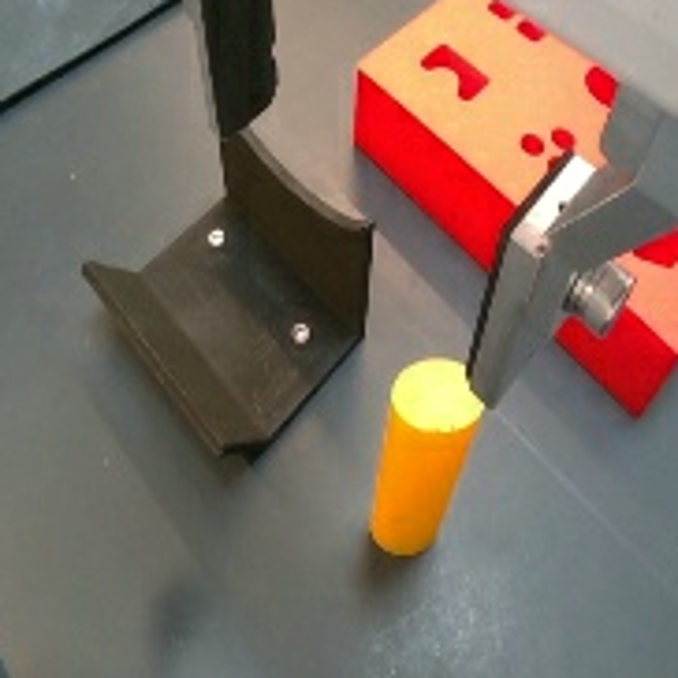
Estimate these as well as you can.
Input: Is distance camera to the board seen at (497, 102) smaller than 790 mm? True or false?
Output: True.
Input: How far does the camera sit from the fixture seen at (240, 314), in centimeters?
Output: The fixture seen at (240, 314) sits about 34.0 cm away.
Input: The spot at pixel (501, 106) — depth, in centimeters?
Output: That's 36.0 cm.
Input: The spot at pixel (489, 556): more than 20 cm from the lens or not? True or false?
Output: True.
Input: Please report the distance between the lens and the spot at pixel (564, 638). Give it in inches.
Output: It's about 10.9 in away.
